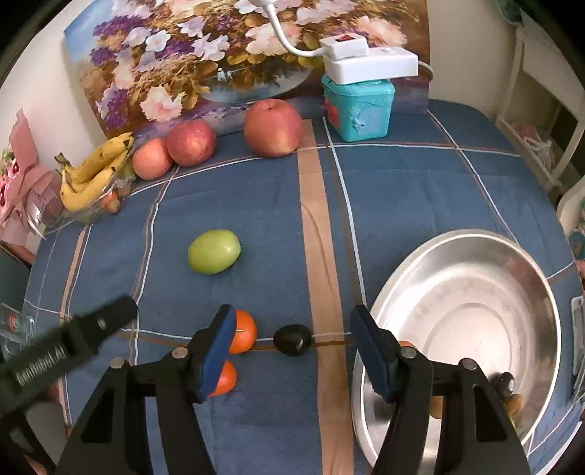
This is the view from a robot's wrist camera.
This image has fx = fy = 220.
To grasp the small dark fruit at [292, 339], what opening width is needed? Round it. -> 3 centimetres
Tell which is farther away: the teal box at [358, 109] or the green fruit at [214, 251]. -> the teal box
